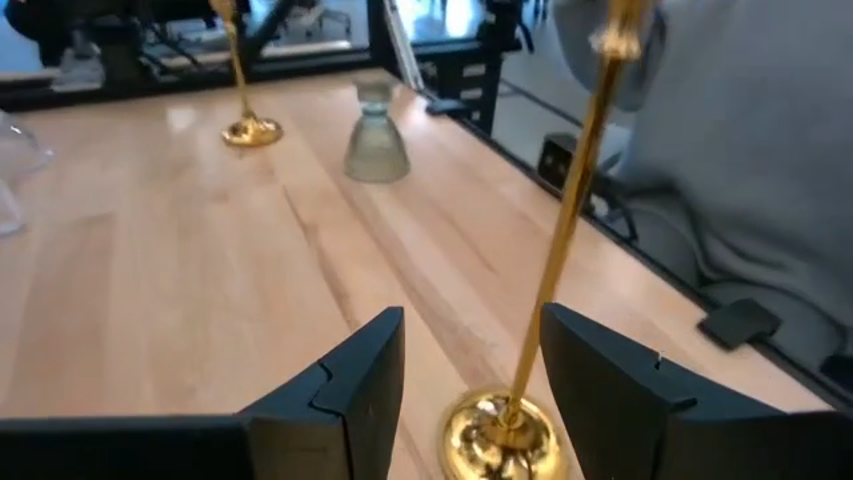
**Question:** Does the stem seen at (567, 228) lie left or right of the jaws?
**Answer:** Right

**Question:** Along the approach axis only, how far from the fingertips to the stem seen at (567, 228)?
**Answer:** 0.023 metres

